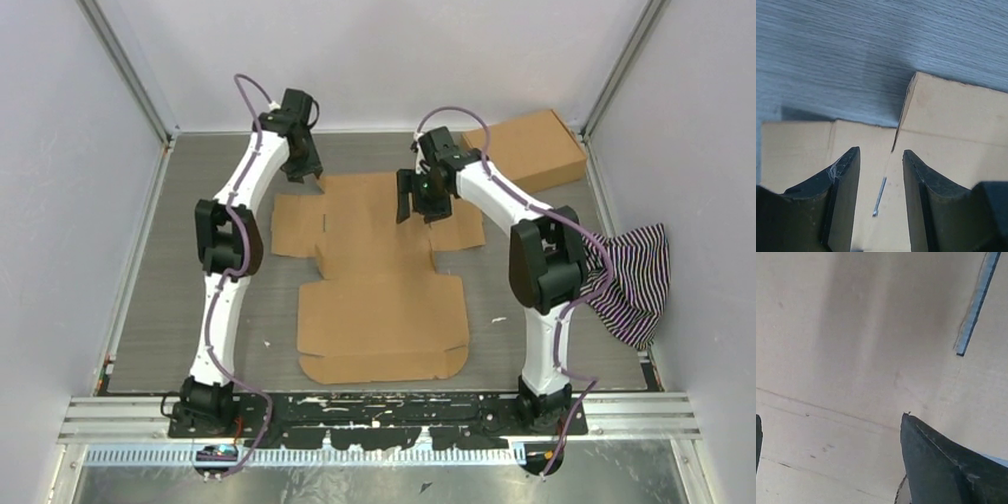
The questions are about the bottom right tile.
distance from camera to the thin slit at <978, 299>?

I'd estimate 18.1 cm.

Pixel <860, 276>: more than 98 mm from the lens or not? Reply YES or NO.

YES.

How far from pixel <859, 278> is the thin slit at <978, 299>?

Around 6.4 cm.

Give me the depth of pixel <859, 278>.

Its depth is about 18.6 cm.

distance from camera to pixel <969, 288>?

I'd estimate 17.9 cm.

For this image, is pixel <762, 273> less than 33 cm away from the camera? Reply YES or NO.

YES.

